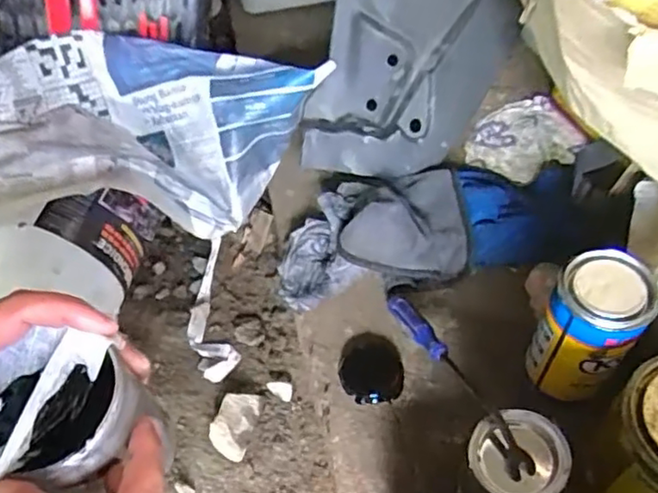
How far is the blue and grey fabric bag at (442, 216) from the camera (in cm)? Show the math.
Edge pixels: (338, 231), (578, 218)
Real span: about 24.7 cm
Apparent span = sqrt((578 - 338)^2 + (231 - 218)^2) = 240 px
Focal length: about 620 px
Distance from the camera = focal length * real span / apparent span = 620 * 24.7 / 240 = 63.8 cm
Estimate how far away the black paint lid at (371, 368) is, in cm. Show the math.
Edge pixels: (370, 332), (370, 404)
Real span: about 6.8 cm
Apparent span = 404 - 332 = 72 px
Distance from the camera = focal length * real span / apparent span = 620 * 6.8 / 72 = 58.6 cm
